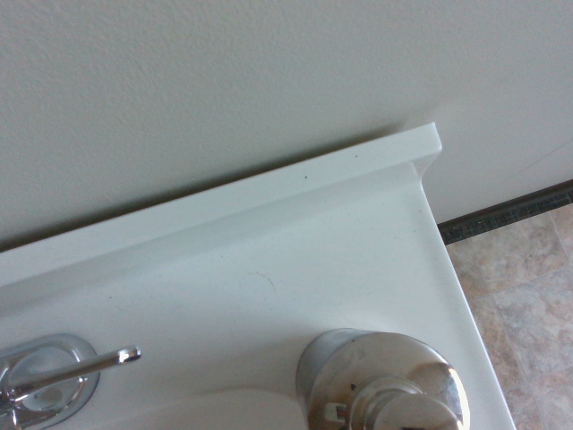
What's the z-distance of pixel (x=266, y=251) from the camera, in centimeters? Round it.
around 40 cm
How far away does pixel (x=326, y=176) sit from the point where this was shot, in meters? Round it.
around 0.37 m
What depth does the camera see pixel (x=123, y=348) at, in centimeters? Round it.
around 38 cm
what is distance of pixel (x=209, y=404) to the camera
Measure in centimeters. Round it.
around 38 cm
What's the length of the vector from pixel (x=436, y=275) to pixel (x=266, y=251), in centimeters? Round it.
around 13 cm
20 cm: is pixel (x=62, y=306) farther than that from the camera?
yes
